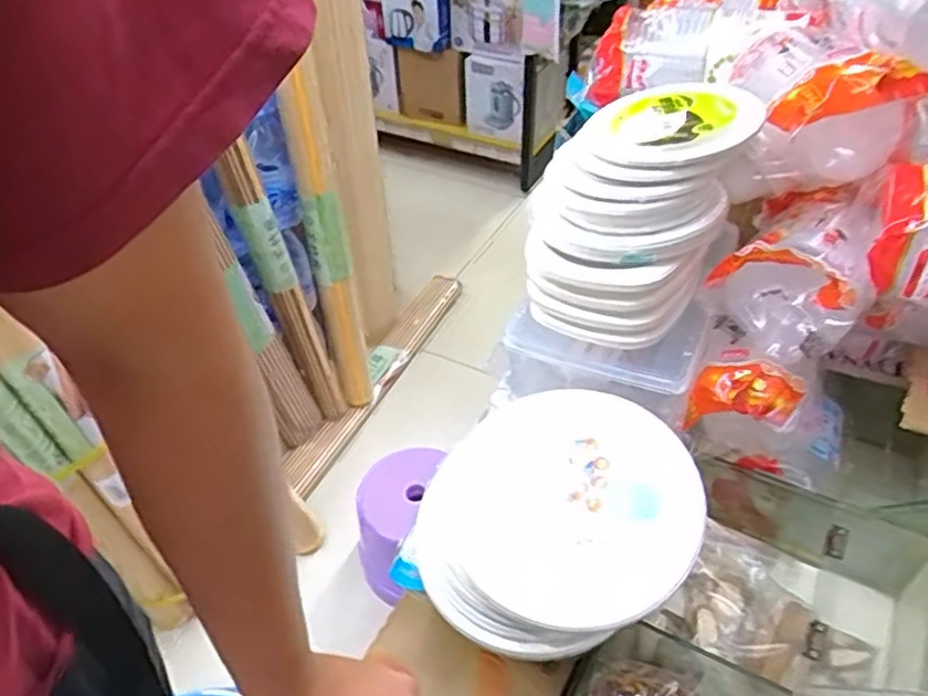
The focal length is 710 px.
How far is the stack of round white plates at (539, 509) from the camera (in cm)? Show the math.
Edge pixels: (410, 534), (704, 532)
Actual span: about 26.5 cm
Apparent span = sqrt((704 - 410)^2 + (534 - 532)^2) = 294 px
Distance = focal length * actual span / apparent span = 710 * 26.5 / 294 = 64.0 cm
